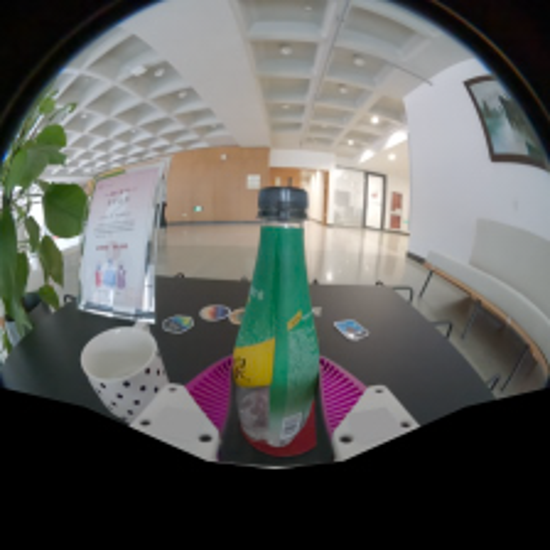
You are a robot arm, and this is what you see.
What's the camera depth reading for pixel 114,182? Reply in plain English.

The distance from the camera to pixel 114,182 is 13.5 in.

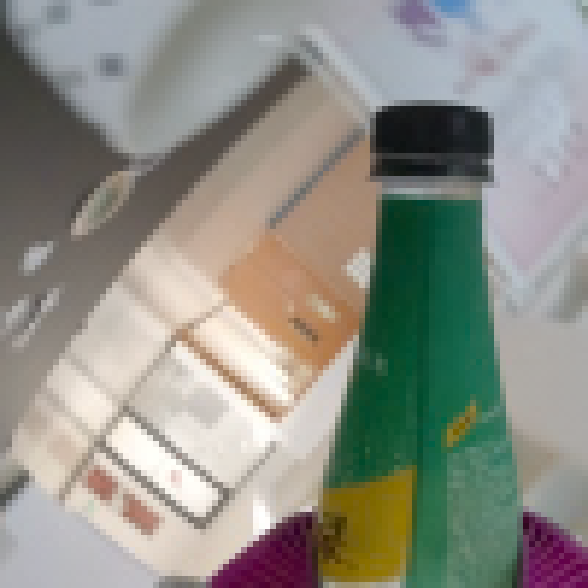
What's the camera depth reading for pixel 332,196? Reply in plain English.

The distance from the camera to pixel 332,196 is 264.1 in.

